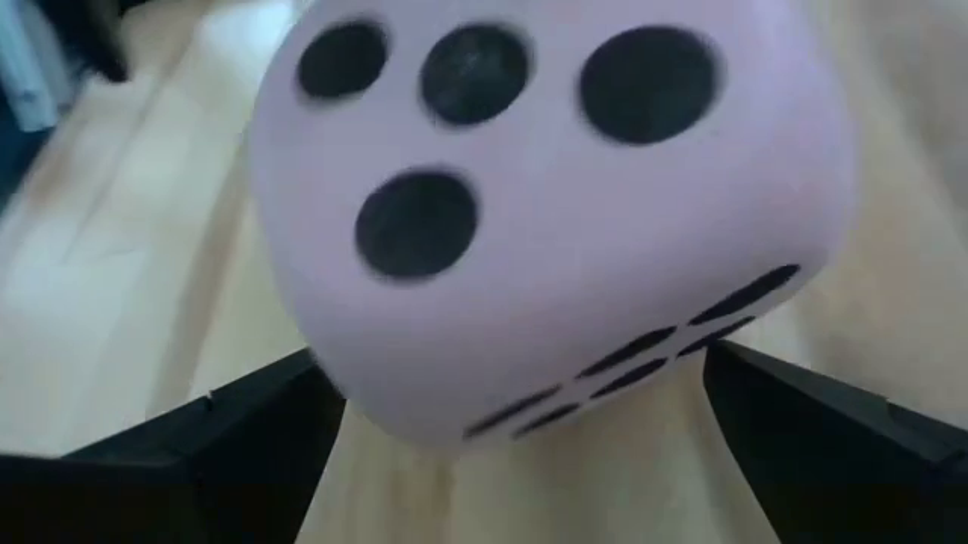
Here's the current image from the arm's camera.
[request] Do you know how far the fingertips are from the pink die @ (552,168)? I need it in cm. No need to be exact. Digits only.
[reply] 6
